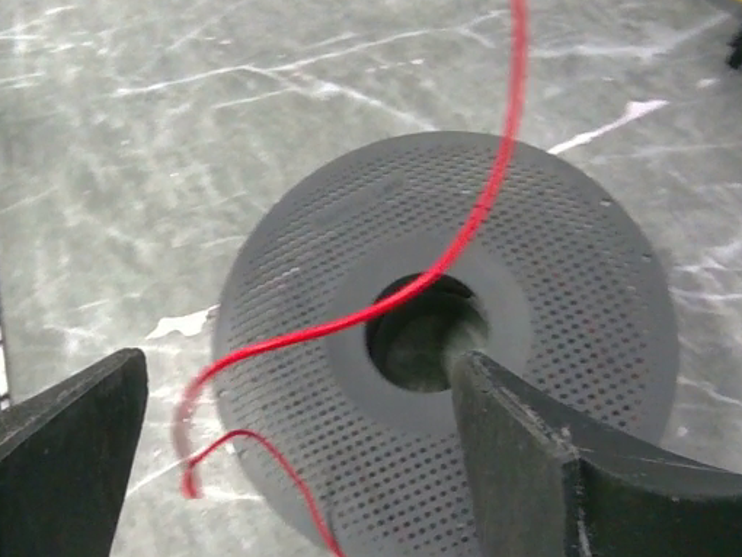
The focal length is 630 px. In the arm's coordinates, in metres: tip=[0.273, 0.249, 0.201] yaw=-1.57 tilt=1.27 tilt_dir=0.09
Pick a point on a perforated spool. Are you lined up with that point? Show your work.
Perforated spool: at (559, 268)
Spot straight below the gripper: (392, 442)
Error right in the picture ≈ 0.074 m
Error up in the picture ≈ 0.069 m
Picture right, in the arm's axes = (cos(yaw), sin(yaw)) = (cos(-1.57), sin(-1.57)) = (0.001, -1.000)
Picture up, in the arm's axes = (-sin(yaw), cos(yaw)) = (1.000, 0.001)
Move = error right × picture right + error up × picture up = 0.074 × (0.001, -1.000) + 0.069 × (1.000, 0.001) = (0.069, -0.074) m
Goal = tip + move = (0.273, 0.249) + (0.069, -0.074) = (0.342, 0.175) m
Length of the move = √(0.069² + (-0.074)²) = 0.101 m
Lined up (within 0.02 m)? 0.101 ≥ 0.02, so no
